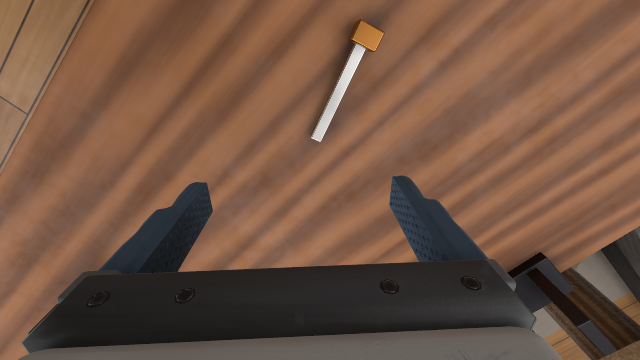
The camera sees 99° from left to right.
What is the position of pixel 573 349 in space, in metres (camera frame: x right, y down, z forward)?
(1.700, 1.137, 1.842)

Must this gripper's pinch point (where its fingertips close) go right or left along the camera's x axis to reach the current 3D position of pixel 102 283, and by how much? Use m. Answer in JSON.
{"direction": "left", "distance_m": 0.045}

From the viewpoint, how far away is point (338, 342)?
0.182 feet

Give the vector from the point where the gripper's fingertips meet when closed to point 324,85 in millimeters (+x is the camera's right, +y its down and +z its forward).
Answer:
(16, -115, 146)

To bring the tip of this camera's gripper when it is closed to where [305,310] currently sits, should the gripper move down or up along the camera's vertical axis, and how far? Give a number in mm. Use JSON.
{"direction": "down", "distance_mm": 22}

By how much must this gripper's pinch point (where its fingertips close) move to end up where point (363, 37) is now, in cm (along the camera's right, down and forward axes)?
(5.3, -14.5, 10.1)

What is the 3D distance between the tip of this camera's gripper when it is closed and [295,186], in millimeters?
200

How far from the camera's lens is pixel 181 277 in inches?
2.86

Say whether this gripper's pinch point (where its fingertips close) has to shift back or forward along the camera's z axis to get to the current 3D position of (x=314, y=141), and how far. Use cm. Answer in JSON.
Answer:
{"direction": "forward", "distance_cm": 17.3}

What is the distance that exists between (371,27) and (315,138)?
0.412 feet

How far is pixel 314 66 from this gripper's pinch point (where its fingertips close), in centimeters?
19.0

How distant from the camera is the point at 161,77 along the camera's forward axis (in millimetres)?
300

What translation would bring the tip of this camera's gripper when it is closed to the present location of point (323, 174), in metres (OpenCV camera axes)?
(0.016, -0.015, 0.193)

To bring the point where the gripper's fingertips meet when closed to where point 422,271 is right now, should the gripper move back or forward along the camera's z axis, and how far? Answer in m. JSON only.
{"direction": "back", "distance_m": 0.090}

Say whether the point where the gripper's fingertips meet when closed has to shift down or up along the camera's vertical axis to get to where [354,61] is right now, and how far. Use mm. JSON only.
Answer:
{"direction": "up", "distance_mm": 132}

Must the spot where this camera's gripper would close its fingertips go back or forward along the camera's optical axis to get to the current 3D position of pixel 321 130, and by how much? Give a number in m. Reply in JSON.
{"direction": "forward", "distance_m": 0.153}

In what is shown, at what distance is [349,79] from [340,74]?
1.1 centimetres

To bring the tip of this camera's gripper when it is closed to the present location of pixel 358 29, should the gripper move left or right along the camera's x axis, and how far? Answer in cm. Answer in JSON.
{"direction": "right", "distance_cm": 4.8}

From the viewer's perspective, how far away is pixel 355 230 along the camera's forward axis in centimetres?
39.6

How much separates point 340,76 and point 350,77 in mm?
11
